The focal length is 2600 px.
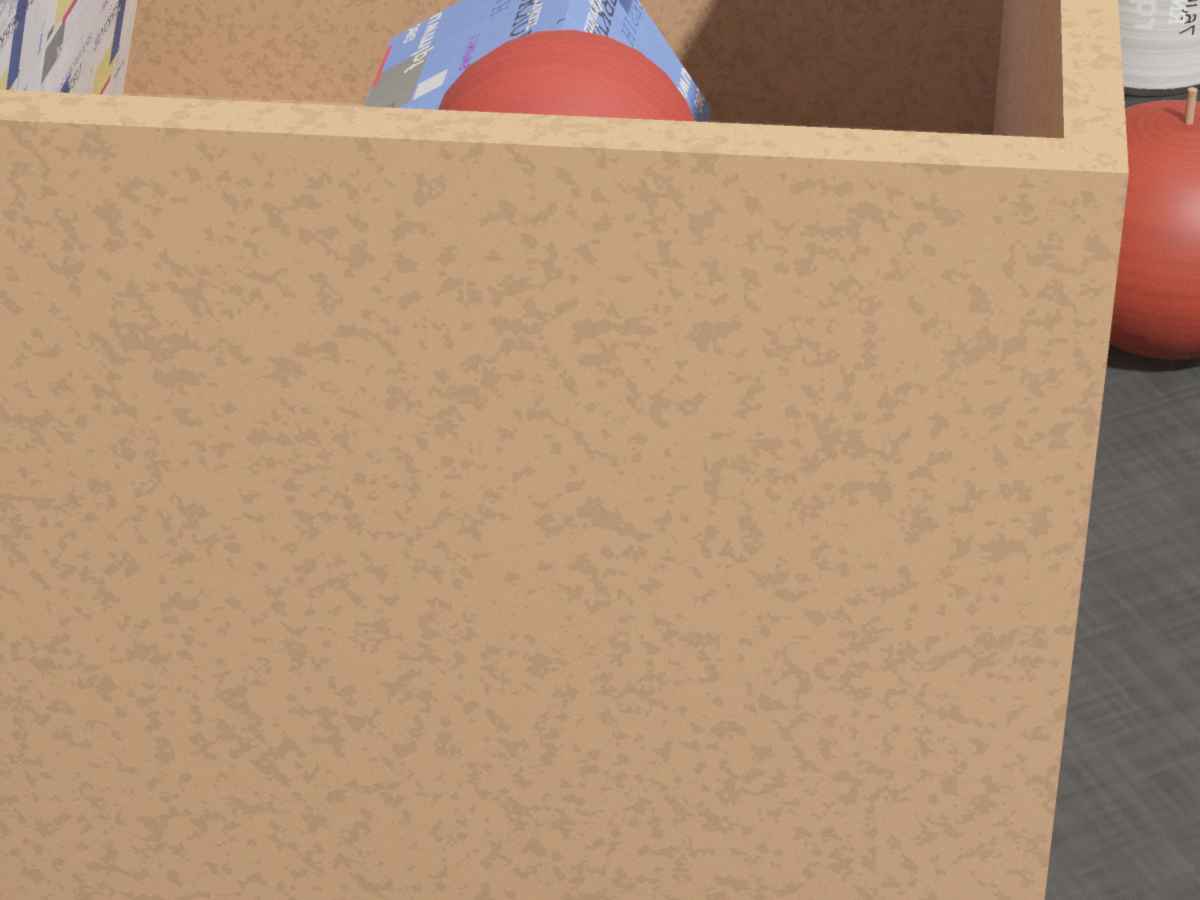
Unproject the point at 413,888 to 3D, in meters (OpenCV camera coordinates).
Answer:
(-0.038, 0.088, 0.523)

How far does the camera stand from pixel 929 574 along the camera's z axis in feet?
1.50

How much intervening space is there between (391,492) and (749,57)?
0.41 m

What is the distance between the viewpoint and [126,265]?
0.44m

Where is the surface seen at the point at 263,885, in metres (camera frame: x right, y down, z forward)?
(-0.068, 0.089, 0.528)

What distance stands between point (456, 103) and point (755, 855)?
0.599ft

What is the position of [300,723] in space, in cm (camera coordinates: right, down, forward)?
(-5.8, 5.3, 49.9)

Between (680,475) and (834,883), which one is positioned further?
(834,883)

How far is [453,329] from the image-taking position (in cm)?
43.9

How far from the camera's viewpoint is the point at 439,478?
1.504 feet

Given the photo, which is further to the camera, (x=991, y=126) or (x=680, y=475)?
(x=991, y=126)

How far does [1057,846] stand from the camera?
592 mm

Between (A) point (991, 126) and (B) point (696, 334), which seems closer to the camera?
(B) point (696, 334)

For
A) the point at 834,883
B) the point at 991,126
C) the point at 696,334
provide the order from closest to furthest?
the point at 696,334 < the point at 834,883 < the point at 991,126

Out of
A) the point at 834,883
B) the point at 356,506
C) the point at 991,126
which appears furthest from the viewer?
the point at 991,126

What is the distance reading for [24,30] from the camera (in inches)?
25.95

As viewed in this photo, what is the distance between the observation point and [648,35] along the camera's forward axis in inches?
29.98

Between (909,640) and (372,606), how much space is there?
98mm

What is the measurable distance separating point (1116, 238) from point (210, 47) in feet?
1.67

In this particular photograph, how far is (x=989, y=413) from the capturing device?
0.43m

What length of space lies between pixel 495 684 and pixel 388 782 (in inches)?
1.40

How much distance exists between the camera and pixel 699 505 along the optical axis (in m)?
0.46

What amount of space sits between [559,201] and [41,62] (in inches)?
12.29
